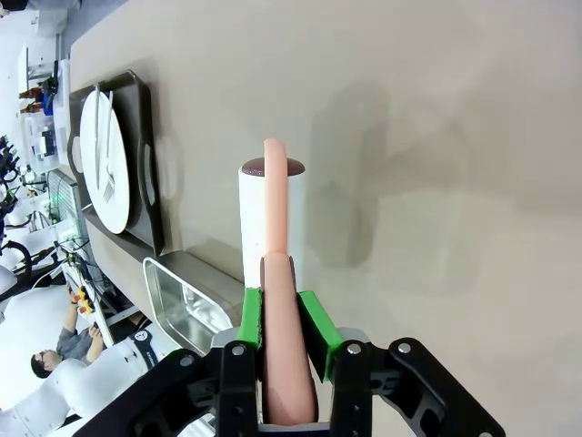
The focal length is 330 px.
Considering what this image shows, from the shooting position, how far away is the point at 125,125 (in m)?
0.43

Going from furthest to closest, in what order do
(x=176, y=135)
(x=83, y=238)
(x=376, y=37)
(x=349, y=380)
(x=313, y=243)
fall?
(x=83, y=238), (x=176, y=135), (x=313, y=243), (x=376, y=37), (x=349, y=380)

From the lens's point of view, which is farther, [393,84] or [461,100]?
[393,84]

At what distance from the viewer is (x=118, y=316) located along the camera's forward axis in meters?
1.99

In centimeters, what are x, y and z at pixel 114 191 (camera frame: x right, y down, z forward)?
(-31.3, -5.8, 52.0)

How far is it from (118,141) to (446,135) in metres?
0.44

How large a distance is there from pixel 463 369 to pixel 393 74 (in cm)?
22.6

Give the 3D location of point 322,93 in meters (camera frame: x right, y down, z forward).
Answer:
(0.022, -0.098, 0.233)

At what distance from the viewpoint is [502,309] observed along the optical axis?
0.624ft

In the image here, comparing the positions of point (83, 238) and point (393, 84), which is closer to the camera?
point (393, 84)

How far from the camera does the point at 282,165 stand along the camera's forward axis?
16.7 centimetres

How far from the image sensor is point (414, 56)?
0.595ft

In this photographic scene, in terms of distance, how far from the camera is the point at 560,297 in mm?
160

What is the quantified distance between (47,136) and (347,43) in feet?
6.85

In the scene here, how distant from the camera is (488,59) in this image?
6.00 inches

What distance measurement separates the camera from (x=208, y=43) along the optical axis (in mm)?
291

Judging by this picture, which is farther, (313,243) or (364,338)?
(313,243)

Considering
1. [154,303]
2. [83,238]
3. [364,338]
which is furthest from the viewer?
[83,238]

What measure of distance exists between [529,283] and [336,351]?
0.15m

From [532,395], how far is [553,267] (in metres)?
0.11

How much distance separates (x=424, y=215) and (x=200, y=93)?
253 millimetres

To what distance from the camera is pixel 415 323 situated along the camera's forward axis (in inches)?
9.45

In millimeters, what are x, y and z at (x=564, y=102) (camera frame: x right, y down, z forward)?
(154, -69, 131)
